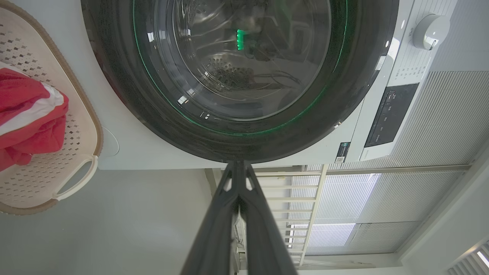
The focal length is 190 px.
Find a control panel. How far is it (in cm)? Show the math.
Location: (389, 114)
Edge pixels: (376, 145), (402, 85)
Apparent size = √((402 − 376)² + (145 − 85)²) = 65 px
True size ≈ 15.4 cm
Depth = focal length × true size / apparent size = 190 × 15.4 / 65 = 45.0 cm
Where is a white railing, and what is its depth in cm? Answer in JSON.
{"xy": [298, 198], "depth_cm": 185.4}
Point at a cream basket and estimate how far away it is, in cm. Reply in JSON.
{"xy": [46, 179], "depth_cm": 33.0}
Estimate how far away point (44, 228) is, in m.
0.398
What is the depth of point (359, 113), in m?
0.414
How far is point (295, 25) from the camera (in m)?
0.327
